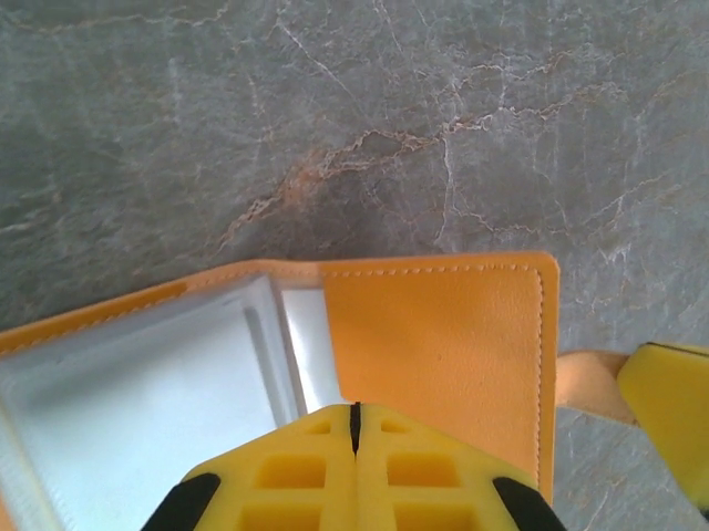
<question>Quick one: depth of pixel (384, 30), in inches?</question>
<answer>5.5 inches</answer>
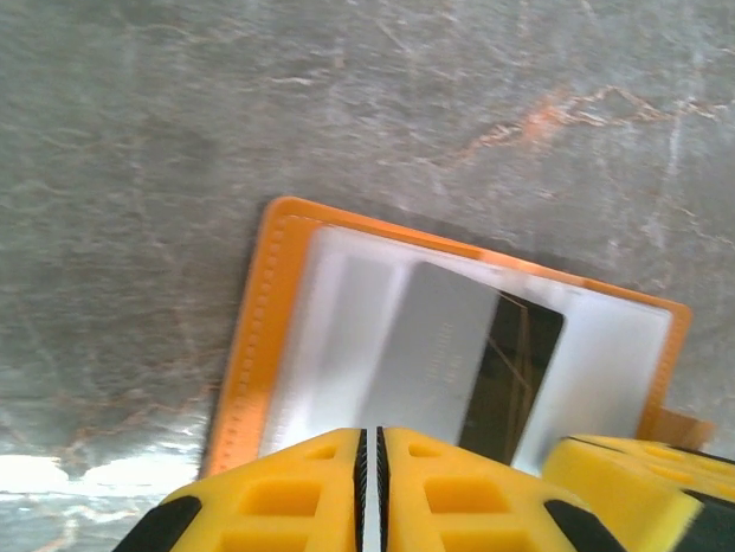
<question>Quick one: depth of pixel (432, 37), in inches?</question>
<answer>4.5 inches</answer>
